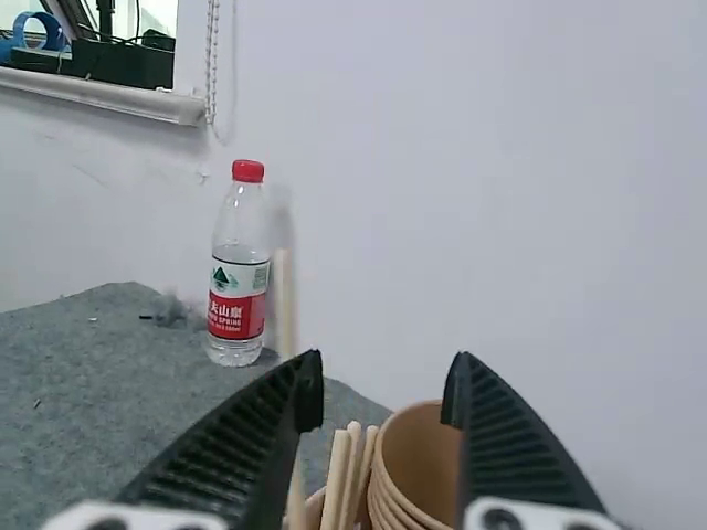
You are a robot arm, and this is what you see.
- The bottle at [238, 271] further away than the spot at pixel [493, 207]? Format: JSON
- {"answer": true}
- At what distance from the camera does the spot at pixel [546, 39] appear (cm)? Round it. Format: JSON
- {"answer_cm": 42}
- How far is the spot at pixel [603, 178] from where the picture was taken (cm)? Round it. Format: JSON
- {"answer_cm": 41}
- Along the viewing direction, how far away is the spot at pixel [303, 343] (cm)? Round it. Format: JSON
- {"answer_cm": 62}
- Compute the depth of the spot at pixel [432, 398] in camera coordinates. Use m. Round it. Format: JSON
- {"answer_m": 0.53}
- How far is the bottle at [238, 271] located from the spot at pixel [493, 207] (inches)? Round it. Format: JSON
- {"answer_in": 11}
